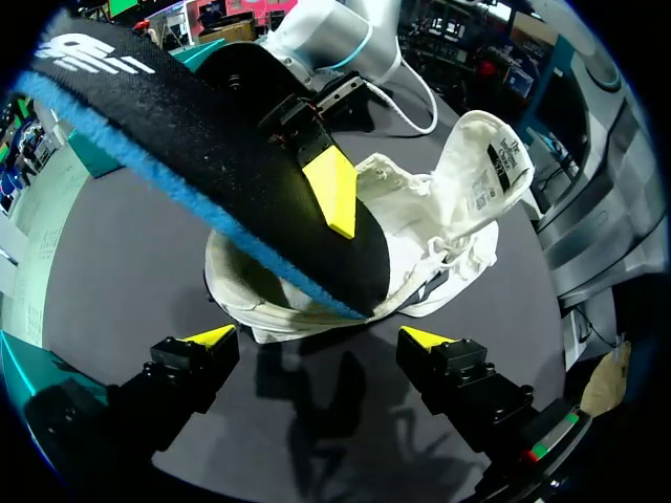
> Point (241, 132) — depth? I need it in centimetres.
7.0 cm
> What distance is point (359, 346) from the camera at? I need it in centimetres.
18.9 cm
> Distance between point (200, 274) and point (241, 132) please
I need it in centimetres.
18.6 cm
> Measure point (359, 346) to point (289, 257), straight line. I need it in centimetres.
15.6 cm
